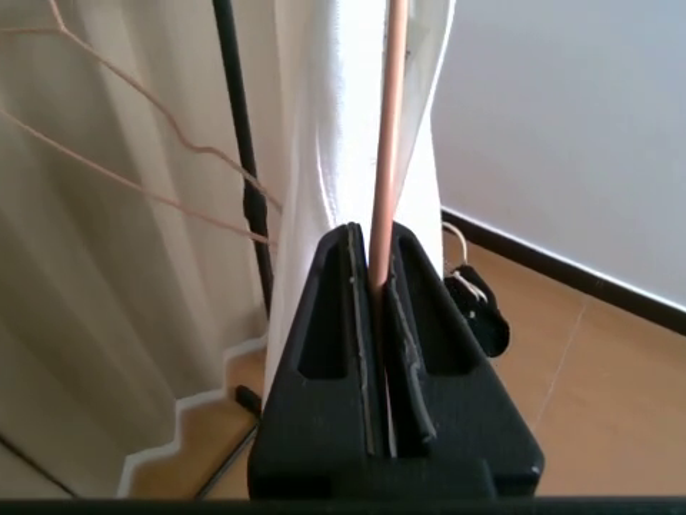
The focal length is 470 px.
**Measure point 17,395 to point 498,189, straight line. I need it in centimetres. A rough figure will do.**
150

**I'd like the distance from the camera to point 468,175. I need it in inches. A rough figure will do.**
67

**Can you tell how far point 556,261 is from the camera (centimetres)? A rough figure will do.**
170

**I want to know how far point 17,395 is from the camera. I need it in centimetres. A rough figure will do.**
76

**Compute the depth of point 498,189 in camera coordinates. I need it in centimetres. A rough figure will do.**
167

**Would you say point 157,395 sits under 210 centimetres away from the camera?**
Yes

